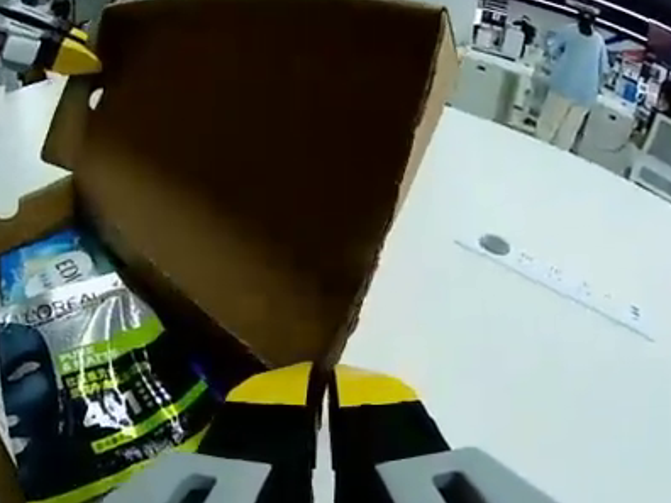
[request] Using depth, how far is the spot at 566,9 from the spot at 527,273, in inches? Roughly is fine. Reply in plain English.
[reply] Straight line: 270 inches.
[request] How far is it from the spot at 505,375 over to the round table socket near 493,243, in inches? Roughly is fine. Reply in plain English.
[reply] Roughly 8 inches in a straight line.
[request] How distant is the spot at 583,4 from the spot at 514,376, in inches? Roughly is fine. Reply in plain English.
[reply] 276 inches
[request] distance camera the round table socket near 493,243
Answer in inches. Roughly is fine. Reply in plain English.
[reply] The camera is 16 inches from the round table socket near 493,243.
[request] How far is the spot at 449,432 located from the spot at 563,197, in inches? Roughly is fine. Reply in plain English.
[reply] 20 inches or so.
